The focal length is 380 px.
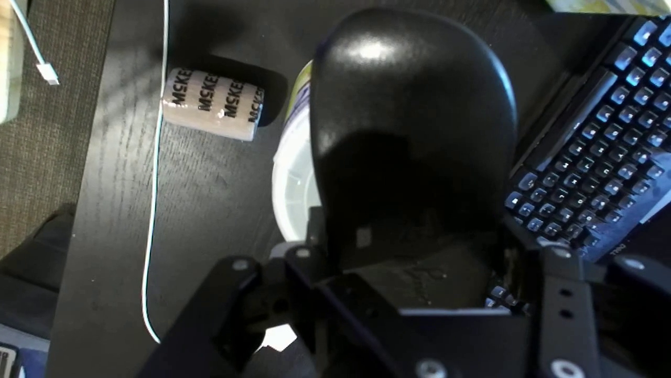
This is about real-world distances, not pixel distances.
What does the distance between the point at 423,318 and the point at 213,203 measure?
0.359 metres

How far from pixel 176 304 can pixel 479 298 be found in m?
0.419

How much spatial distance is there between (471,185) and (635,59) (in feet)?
1.066

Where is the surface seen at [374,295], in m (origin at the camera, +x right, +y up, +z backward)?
(0.009, -0.026, -0.093)

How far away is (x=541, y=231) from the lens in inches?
16.17

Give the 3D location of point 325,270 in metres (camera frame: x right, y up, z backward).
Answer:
(-0.004, -0.024, -0.114)

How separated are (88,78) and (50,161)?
30.3 cm

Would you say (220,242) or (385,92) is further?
(220,242)

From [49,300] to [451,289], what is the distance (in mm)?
1135

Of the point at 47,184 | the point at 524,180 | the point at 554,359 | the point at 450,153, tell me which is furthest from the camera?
the point at 47,184

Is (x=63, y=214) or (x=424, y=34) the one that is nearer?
(x=424, y=34)

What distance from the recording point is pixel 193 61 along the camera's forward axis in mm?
355

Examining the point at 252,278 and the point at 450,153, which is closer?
the point at 252,278

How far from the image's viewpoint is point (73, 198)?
4.003ft

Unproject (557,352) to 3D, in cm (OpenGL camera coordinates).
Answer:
(4.2, -3.1, -7.3)

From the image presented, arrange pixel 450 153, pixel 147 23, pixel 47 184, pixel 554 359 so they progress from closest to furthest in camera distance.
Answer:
pixel 554 359
pixel 450 153
pixel 147 23
pixel 47 184

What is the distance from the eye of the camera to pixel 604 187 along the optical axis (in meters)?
0.386

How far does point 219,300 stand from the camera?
98 millimetres

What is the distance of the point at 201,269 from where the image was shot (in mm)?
453

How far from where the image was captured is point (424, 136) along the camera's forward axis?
0.130 meters

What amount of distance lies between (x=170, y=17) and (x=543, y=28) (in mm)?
339

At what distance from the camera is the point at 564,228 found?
0.408 m

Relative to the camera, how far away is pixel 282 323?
11.8 cm
